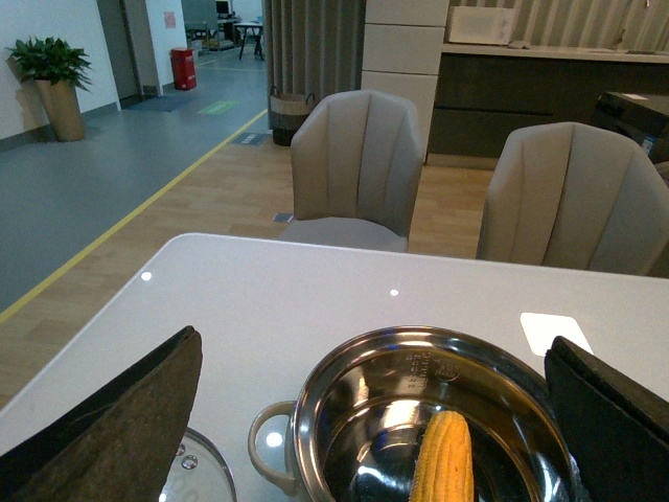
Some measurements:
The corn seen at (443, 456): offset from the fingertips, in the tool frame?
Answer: right: 70 millimeters / down: 203 millimeters / forward: 109 millimeters
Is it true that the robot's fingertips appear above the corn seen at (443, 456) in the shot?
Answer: yep
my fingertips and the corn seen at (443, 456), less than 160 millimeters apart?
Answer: nope
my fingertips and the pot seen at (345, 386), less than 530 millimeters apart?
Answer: yep
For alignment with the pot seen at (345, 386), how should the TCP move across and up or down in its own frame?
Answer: right: 3 millimeters / down: 234 millimeters
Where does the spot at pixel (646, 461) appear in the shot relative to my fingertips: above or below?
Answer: below
